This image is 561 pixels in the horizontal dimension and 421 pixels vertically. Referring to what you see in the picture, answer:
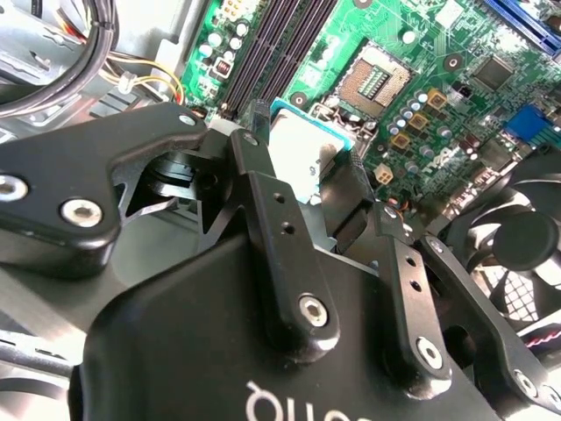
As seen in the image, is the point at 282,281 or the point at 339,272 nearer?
the point at 282,281

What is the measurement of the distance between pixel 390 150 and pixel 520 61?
9.9cm

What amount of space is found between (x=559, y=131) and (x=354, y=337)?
243 mm

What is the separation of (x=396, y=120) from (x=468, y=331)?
18.1 cm

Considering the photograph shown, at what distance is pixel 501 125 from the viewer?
0.254 m

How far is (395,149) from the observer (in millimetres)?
269

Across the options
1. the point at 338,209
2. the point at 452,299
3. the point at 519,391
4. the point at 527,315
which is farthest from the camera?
the point at 527,315

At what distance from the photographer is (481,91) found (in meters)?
0.240

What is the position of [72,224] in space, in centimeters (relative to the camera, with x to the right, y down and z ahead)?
(-3.8, 0.3, 6.3)

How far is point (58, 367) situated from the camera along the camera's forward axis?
0.641 feet

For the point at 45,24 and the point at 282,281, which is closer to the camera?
the point at 282,281

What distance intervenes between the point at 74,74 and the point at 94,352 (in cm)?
17.7

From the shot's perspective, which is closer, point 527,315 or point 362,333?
point 362,333

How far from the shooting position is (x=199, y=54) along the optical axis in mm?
233

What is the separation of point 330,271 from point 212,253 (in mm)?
31

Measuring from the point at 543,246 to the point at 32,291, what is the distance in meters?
0.223

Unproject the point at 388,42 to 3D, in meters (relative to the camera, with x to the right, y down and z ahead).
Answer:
(0.072, -0.108, 0.224)

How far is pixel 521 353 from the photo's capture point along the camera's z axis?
0.333 ft

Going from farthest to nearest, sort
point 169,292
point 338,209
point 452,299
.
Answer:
1. point 338,209
2. point 452,299
3. point 169,292

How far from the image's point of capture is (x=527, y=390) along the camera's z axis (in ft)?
0.295

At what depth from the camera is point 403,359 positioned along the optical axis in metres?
0.071

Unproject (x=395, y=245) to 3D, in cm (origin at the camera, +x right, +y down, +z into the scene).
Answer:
(3.6, 1.1, 10.6)

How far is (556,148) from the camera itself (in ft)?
0.655
